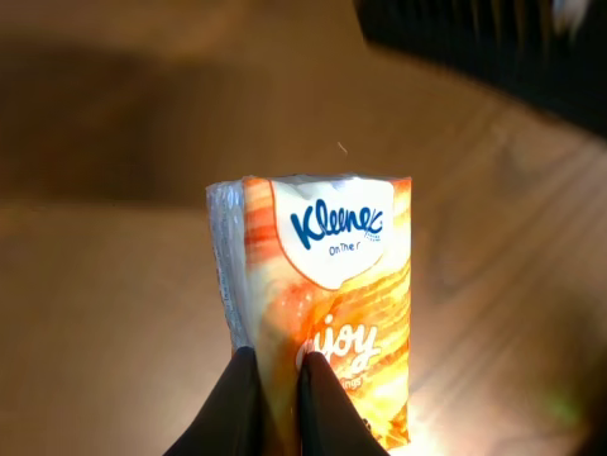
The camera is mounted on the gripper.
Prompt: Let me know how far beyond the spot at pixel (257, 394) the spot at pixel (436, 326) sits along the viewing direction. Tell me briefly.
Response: About 199 mm.

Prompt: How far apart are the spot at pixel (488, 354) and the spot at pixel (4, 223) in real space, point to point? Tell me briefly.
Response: Roughly 311 mm in a straight line.

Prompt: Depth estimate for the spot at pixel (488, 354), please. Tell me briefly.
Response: I'd say 287 mm.

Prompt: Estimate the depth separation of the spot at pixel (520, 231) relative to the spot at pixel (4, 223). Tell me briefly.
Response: That's about 83 mm.

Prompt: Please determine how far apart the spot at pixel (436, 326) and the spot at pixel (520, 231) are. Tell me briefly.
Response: Roughly 93 mm in a straight line.

